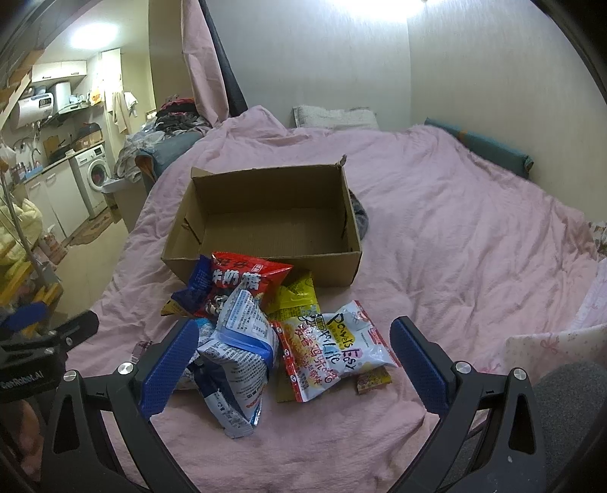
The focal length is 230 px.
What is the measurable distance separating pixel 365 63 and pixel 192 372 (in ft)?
6.65

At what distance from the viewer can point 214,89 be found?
3.258 ft

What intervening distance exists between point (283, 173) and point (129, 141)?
93.7 cm

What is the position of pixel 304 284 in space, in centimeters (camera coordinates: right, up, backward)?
(1.4, -4.0, -29.1)

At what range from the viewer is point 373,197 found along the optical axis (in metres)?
0.58

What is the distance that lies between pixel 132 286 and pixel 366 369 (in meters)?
0.40

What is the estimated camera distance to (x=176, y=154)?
66.4cm

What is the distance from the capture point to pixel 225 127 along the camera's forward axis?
880 mm

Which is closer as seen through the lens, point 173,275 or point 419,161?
point 173,275

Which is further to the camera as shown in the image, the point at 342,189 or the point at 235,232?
the point at 235,232

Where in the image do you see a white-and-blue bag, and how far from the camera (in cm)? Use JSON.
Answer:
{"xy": [237, 353], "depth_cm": 17.8}

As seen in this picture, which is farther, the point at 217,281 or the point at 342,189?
the point at 342,189

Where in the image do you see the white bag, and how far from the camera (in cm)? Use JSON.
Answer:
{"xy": [334, 349], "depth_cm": 22.0}

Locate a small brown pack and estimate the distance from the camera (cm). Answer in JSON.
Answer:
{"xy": [374, 379], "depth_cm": 20.7}

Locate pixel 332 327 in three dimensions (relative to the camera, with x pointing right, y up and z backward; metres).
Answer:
(0.040, -0.079, -0.233)

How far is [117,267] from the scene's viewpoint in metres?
0.42

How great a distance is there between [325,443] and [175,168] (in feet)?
2.39

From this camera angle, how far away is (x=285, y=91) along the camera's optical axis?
4.724 feet

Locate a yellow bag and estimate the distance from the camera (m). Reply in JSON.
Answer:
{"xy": [298, 296], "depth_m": 0.274}

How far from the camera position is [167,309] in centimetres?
27.1

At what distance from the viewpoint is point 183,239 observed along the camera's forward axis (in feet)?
1.19
